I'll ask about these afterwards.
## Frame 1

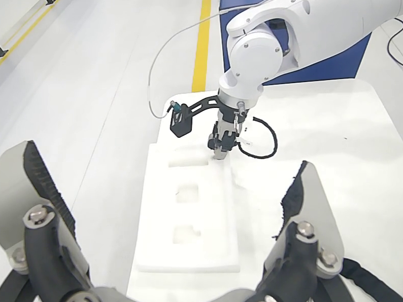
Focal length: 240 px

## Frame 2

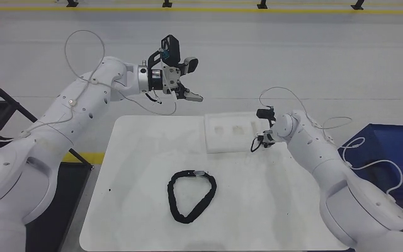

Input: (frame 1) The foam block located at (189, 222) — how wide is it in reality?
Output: About 7.8 in
